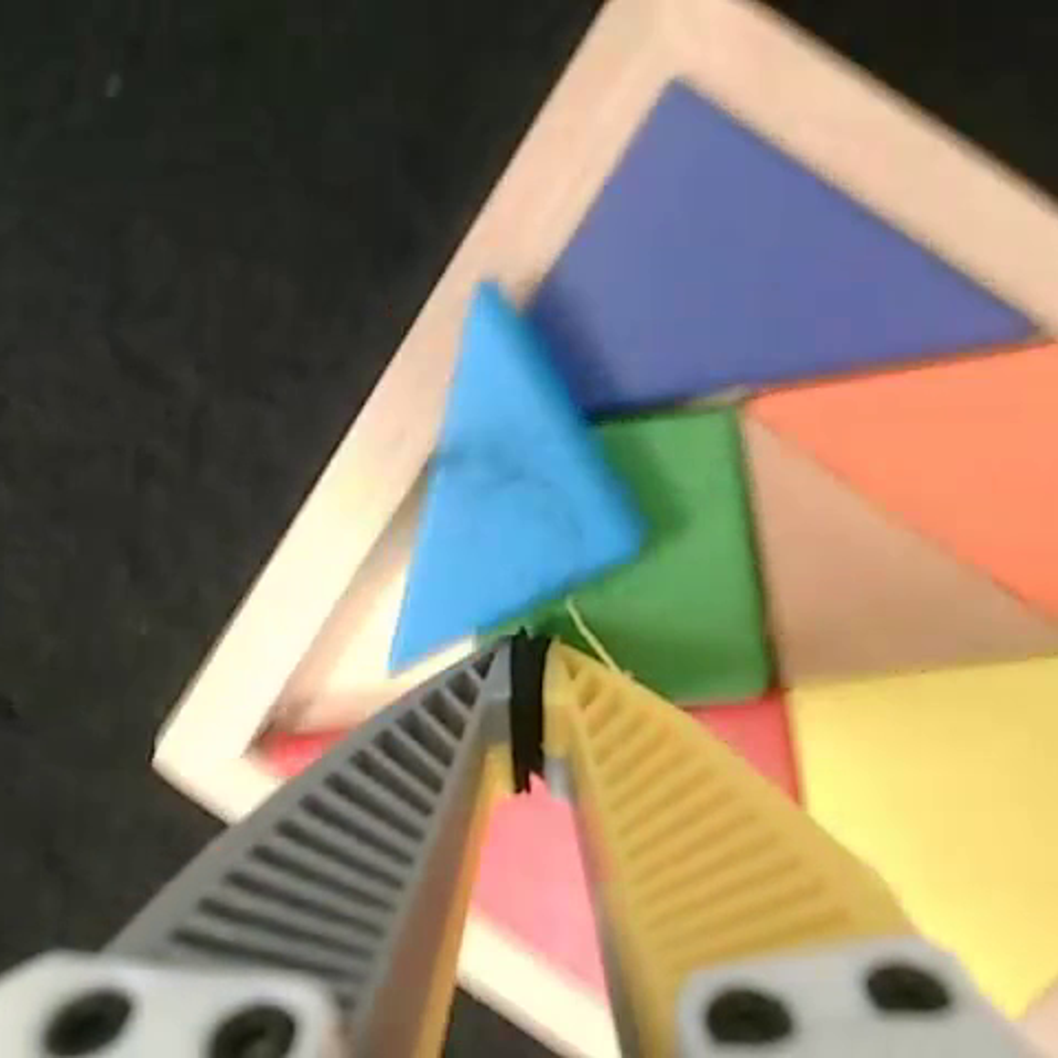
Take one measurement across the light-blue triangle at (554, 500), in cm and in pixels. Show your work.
Physical size: about 2.6 cm
Endpoints: (431, 474), (640, 519)
Size in pixels = sqrt((640 - 431)^2 + (519 - 474)^2) = 214 px
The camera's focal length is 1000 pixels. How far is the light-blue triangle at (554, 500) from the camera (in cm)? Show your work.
Depth = focal length * physical size / size in pixels = 1000 * 2.6 / 214 = 12.1 cm
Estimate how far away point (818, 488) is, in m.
0.121
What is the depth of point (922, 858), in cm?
12.5
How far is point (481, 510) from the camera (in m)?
0.122
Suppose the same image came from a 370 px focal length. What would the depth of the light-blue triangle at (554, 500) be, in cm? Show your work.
Depth = focal length * physical size / size in pixels = 370 * 2.6 / 214 = 4.5 cm
